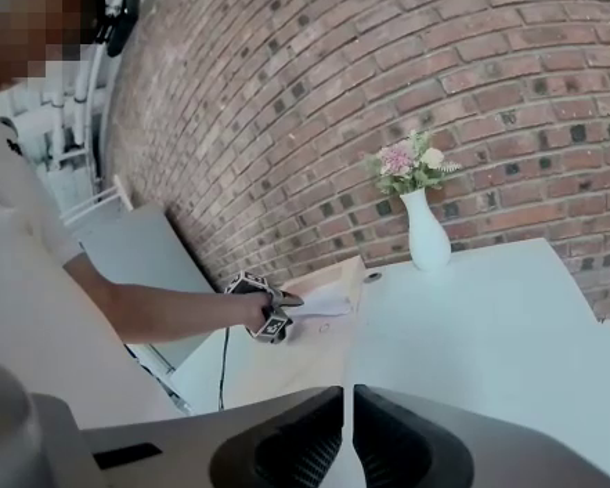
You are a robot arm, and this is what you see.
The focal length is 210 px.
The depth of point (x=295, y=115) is 64 cm.
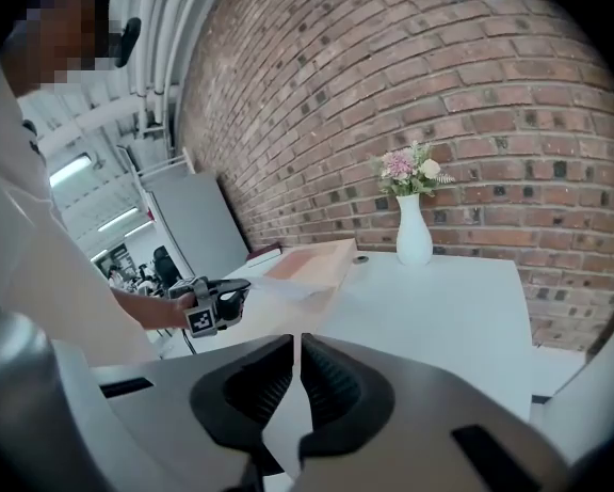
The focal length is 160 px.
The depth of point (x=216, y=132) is 103 cm.
